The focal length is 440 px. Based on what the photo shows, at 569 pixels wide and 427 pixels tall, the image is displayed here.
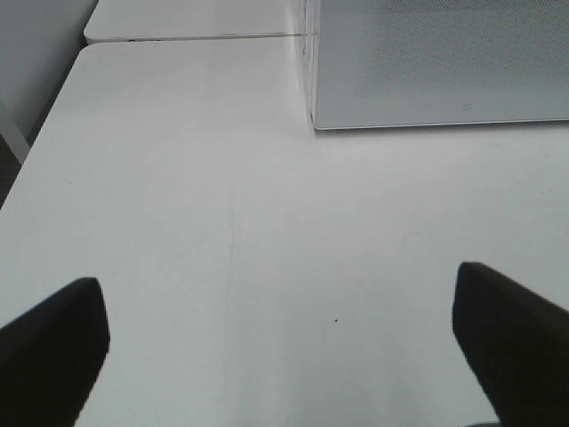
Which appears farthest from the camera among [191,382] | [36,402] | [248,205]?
[248,205]

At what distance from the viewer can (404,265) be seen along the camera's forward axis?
0.42 meters

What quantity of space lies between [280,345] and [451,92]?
13.27 inches

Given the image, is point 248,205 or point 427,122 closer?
point 248,205

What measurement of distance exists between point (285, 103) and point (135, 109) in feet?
0.67

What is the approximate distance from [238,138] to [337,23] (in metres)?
0.19

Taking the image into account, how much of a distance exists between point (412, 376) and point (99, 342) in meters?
0.30

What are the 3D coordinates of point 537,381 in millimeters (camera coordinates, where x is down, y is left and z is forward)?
(37, -51, 88)

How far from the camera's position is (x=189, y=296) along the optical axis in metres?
0.40

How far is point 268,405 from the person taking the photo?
0.34 metres

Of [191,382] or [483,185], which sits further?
[483,185]

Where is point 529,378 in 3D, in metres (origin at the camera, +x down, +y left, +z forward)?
(0.038, -0.051, 0.091)

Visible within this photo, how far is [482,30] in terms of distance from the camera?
44.7 centimetres

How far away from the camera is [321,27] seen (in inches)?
17.38

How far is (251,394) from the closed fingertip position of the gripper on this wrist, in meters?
0.26

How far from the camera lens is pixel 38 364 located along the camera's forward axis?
9.0 centimetres

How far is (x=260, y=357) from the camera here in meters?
0.36

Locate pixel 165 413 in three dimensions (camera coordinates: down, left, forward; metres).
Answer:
(0.166, 0.089, 0.336)

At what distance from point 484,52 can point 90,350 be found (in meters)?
0.48

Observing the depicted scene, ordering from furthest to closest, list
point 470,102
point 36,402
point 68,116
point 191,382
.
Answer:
point 68,116
point 470,102
point 191,382
point 36,402

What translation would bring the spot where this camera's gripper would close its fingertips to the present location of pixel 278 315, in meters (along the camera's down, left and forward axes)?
(0.075, 0.004, 0.266)

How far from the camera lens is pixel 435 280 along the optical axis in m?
0.41

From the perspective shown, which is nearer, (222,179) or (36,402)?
(36,402)

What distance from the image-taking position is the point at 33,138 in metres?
0.62

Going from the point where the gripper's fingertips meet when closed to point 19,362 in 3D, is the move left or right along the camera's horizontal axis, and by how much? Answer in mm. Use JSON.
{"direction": "left", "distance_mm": 50}

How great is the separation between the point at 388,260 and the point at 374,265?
0.01 metres

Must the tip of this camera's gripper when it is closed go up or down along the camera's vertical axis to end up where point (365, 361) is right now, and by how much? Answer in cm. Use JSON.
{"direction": "down", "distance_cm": 10.4}
